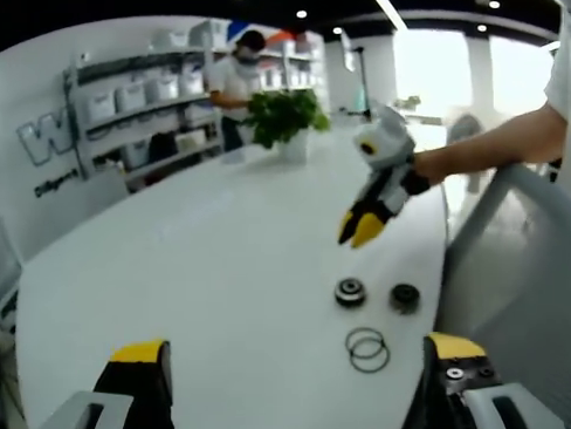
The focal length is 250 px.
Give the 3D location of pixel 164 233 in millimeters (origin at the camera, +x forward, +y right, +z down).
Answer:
(582, -309, 46)

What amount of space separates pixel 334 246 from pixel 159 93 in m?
2.209

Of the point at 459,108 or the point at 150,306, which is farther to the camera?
the point at 459,108

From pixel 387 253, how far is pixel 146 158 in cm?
241.9

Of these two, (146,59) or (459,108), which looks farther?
(459,108)

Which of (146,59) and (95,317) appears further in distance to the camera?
(146,59)

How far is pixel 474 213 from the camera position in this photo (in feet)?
1.060

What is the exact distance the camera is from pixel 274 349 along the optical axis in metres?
0.258

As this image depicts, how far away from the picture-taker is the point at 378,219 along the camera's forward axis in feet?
0.990

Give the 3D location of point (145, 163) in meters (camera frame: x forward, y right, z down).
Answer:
(2.116, -1.356, -0.506)

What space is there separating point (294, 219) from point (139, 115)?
2410mm

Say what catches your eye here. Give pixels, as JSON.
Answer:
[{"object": "rubber rings", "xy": [367, 348]}]

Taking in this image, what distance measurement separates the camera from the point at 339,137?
141.1cm

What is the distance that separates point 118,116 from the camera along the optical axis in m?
1.621

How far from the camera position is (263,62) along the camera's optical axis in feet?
10.605

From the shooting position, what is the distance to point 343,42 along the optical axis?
1.700 meters

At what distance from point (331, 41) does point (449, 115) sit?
2773mm

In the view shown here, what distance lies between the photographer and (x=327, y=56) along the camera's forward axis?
4394 millimetres
